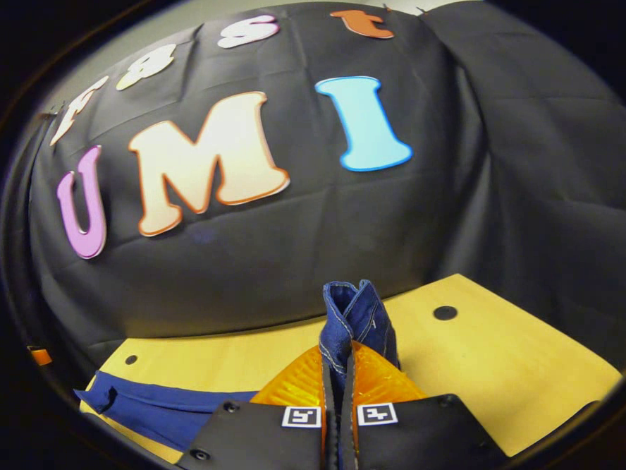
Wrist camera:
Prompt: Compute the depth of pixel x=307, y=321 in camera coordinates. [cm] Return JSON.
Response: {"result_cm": 50.5}

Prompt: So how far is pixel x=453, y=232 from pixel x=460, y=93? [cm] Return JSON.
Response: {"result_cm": 53.6}

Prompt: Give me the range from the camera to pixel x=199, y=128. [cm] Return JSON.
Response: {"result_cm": 41.7}

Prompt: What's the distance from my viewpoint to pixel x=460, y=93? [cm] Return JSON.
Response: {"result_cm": 47.0}

